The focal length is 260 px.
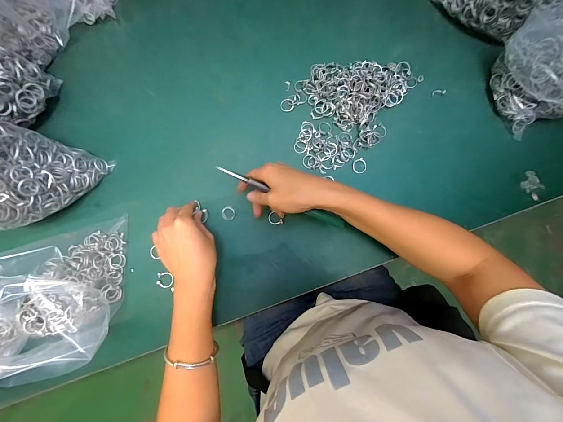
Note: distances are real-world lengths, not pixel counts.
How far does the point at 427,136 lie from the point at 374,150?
0.097 metres

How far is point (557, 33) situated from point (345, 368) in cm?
52.6

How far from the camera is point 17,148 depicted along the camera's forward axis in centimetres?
32.6

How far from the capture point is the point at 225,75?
0.451 m

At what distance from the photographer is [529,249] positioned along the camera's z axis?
3.657 feet

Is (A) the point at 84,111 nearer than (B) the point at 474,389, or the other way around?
(B) the point at 474,389

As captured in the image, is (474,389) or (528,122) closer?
(474,389)

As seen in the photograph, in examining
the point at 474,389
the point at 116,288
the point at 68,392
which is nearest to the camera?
the point at 474,389

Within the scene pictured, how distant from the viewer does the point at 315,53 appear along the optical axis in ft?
1.499

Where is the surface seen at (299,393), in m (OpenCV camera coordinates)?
(0.016, 0.158, 0.225)

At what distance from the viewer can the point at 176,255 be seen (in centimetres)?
31.5

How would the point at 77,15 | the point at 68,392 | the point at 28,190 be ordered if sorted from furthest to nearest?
the point at 68,392 > the point at 77,15 > the point at 28,190

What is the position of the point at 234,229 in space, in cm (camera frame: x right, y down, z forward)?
(-7.2, 2.9, 40.3)

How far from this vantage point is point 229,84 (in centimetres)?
44.7

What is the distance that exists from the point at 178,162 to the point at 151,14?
0.284m

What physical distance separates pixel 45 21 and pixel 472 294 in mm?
731

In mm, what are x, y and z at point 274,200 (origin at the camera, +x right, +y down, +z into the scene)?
(-8, -12, 309)

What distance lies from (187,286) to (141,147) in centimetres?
26.0

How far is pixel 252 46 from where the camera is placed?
46.5 cm

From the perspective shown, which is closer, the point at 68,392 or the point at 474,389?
the point at 474,389

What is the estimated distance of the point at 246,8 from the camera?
18.44 inches

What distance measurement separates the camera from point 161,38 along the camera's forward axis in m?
0.463

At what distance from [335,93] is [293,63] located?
0.099 m
